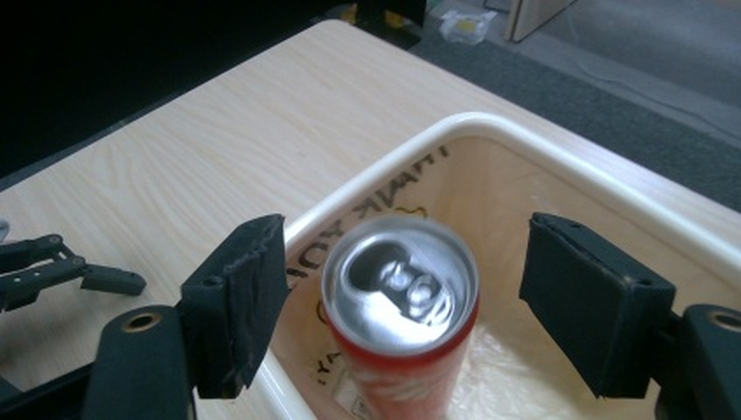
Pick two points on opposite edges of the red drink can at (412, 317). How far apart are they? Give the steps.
Physical size ≈ 4.8 cm
Opposite edges: (329, 317), (474, 317)
Size in pixels = 474 − 329 = 145 px
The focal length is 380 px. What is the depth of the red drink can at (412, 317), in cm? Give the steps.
Distance from the camera = focal length × physical size ÷ size in pixels = 380 × 4.8 ÷ 145 = 12.6 cm
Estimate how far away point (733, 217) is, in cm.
31.2
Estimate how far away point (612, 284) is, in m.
0.068
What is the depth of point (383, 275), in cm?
13.6
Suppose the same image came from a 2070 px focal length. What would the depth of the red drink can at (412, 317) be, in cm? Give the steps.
Distance from the camera = focal length × physical size ÷ size in pixels = 2070 × 4.8 ÷ 145 = 68.5 cm
